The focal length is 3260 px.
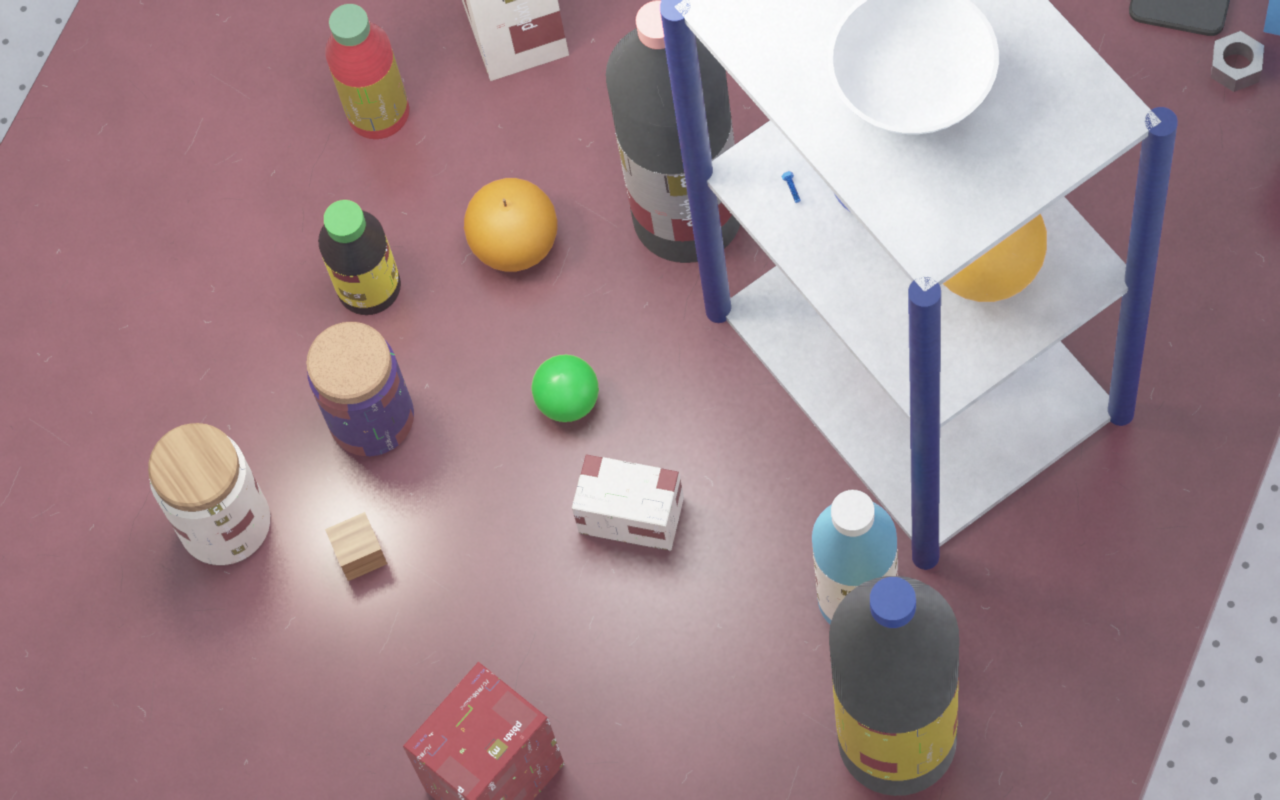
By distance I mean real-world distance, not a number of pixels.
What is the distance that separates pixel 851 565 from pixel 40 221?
75.8 cm

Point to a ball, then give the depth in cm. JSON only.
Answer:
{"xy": [565, 388], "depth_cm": 249.4}

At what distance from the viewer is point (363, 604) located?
249.2cm

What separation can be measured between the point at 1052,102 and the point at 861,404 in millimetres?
489

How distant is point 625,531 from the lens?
97.30 inches

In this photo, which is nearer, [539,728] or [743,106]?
[539,728]

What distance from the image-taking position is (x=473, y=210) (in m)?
2.550

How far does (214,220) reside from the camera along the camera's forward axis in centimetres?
263.1

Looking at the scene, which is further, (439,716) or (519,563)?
(519,563)

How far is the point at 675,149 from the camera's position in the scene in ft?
7.884

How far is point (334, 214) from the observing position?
2486 millimetres

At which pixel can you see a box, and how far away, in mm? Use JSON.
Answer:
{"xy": [628, 502], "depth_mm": 2449}

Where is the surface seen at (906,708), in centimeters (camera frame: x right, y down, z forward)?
(18.0, 20.9, 220.6)

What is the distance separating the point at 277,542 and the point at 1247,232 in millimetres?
793

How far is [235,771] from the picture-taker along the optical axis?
244.8cm

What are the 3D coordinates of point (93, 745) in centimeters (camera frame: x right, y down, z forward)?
(-41.3, 26.1, 246.6)

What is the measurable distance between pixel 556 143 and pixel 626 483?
0.328 meters

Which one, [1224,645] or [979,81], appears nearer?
[979,81]

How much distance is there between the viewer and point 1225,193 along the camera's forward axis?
2.567m
